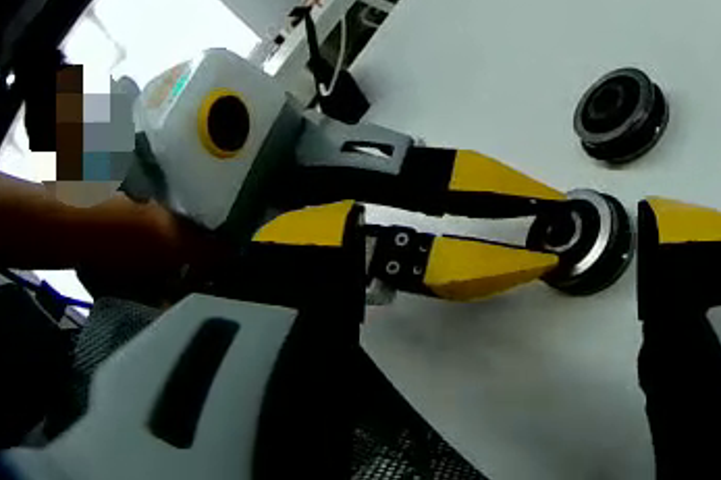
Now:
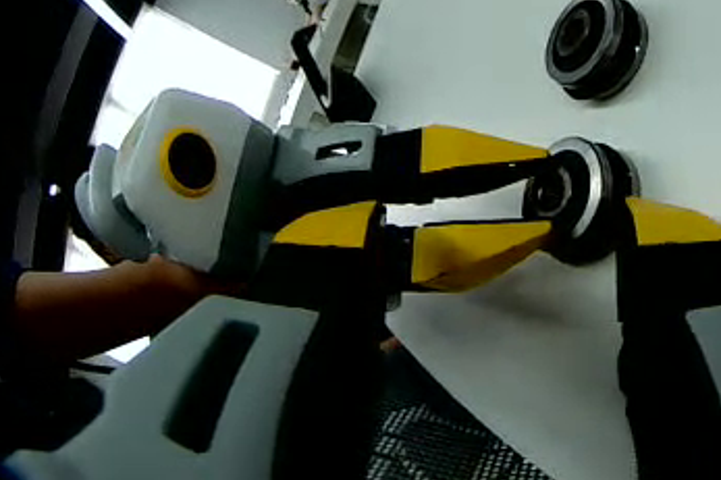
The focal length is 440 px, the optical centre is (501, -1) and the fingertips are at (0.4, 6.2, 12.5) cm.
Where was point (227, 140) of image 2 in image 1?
[263, 111]
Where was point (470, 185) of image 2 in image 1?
[485, 210]
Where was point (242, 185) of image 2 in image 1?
[263, 157]
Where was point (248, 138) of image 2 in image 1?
[281, 114]
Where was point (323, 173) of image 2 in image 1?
[345, 165]
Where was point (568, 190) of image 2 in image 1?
[578, 232]
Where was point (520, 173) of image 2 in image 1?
[535, 209]
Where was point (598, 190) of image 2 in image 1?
[605, 239]
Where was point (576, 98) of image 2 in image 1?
[593, 157]
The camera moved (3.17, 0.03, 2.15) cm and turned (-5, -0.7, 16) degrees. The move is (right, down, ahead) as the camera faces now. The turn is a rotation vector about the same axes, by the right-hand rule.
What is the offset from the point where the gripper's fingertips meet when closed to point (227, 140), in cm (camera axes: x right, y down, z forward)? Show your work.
Match in image 1: (263, 111)
Lens distortion: too large to triangulate
Depth ≈ 14.3 cm
Right of the camera ≈ -10.8 cm
Down from the camera ≈ 5.6 cm
Offset = (right, down, depth) - fingertips = (-10.8, 5.6, 14.3) - (0.4, 6.2, 12.5) = (-11.2, -0.6, 1.8) cm
Would closing now pinch that exact spot? no
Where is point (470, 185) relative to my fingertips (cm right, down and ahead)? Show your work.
Match in image 1: (485, 210)
Lens distortion: too large to triangulate
Depth ≈ 15.1 cm
Right of the camera ≈ -1.1 cm
Down from the camera ≈ 6.8 cm
Offset = (right, down, depth) - fingertips = (-1.1, 6.8, 15.1) - (0.4, 6.2, 12.5) = (-1.5, 0.6, 2.6) cm
Would closing now pinch that exact spot? no
